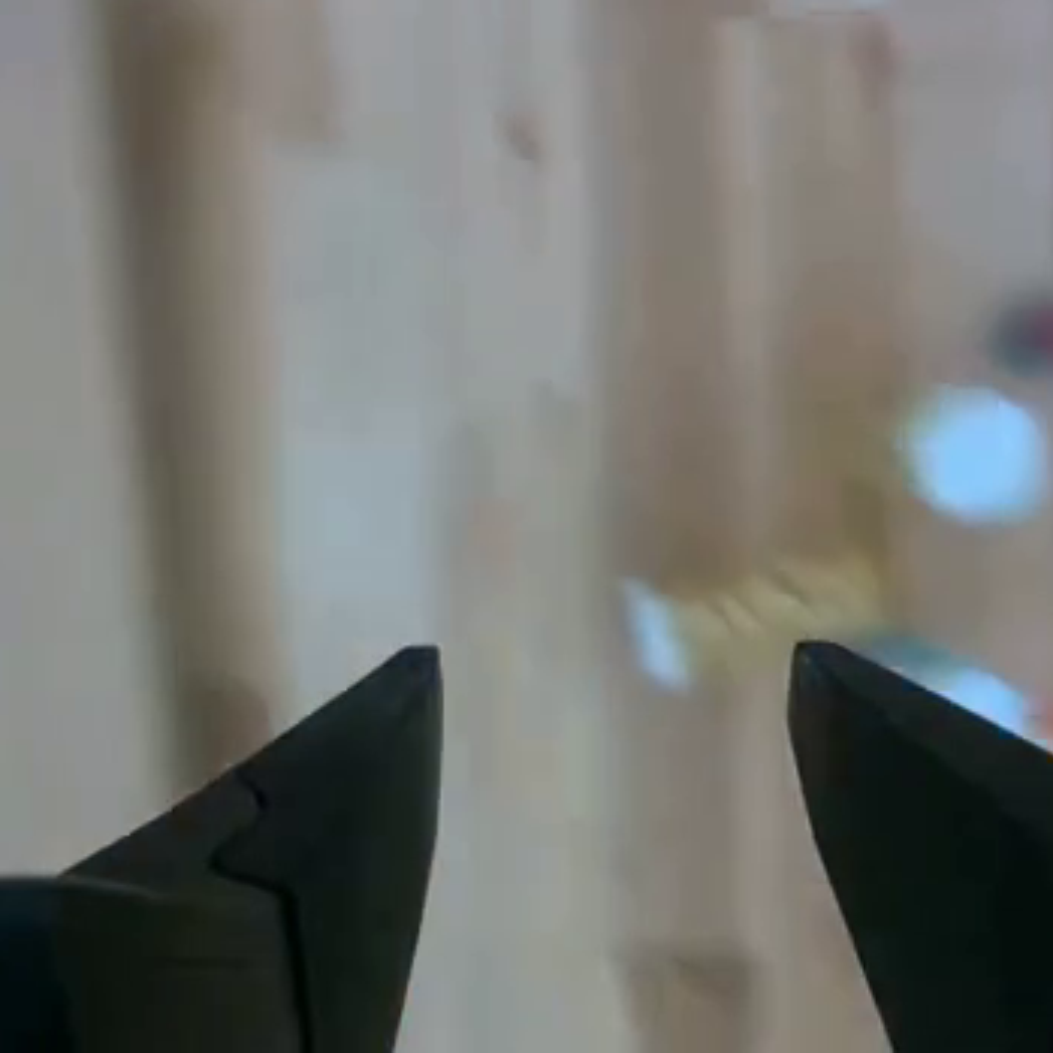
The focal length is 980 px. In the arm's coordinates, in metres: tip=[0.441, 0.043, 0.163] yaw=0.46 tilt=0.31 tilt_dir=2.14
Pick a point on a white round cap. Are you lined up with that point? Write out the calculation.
White round cap: at (976, 439)
Spot straight below the gripper: (584, 565)
Offset right in the picture ≈ 0.082 m
Offset up in the picture ≈ 0.033 m
Picture right, in the arm's axes = (cos(yaw), sin(yaw)) = (cos(0.46), sin(0.46)) = (0.896, 0.444)
Picture up, in the arm's axes = (-sin(yaw), cos(yaw)) = (-0.444, 0.896)
Move = offset right * picture right + offset up * picture up = 0.082 * (0.896, 0.444) + 0.033 * (-0.444, 0.896) = (0.059, 0.066) m
New position = tip + move = (0.441, 0.043) + (0.059, 0.066) = (0.500, 0.109) m
Distance to move = sqrt(0.059^2 + 0.066^2) = 0.089 m
Lined up (within 0.02 m)? 0.089 >= 0.02, so no
